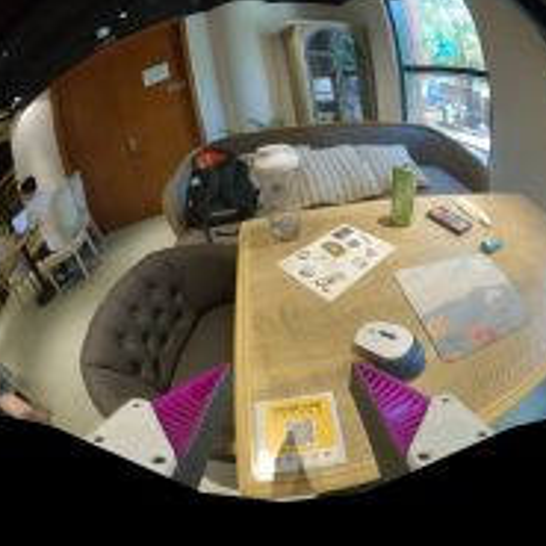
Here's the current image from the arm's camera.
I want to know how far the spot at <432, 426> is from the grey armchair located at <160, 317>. about 760 mm
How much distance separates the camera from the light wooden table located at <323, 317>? about 409 mm
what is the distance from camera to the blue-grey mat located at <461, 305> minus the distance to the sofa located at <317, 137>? about -1132 mm
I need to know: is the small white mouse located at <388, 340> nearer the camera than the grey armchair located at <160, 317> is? yes
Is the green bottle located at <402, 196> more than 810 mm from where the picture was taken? no
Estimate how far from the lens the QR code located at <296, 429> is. about 274 mm
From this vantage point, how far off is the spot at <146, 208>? about 3110 mm
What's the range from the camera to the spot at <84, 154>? about 2468 mm
